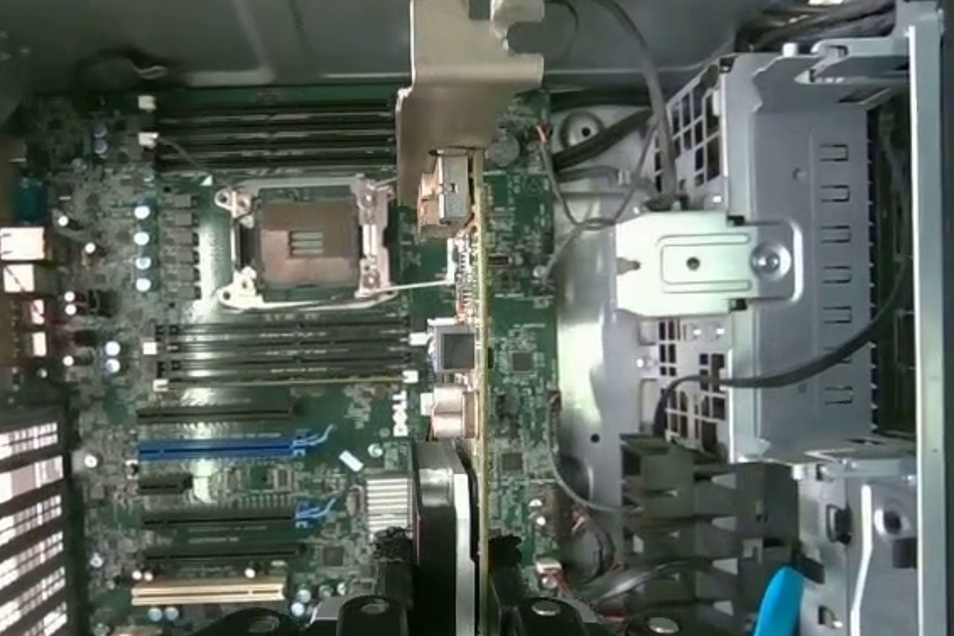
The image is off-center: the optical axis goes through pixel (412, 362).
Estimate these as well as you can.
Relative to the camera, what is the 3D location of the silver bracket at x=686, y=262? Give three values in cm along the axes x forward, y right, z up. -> (30.8, 12.7, 4.7)
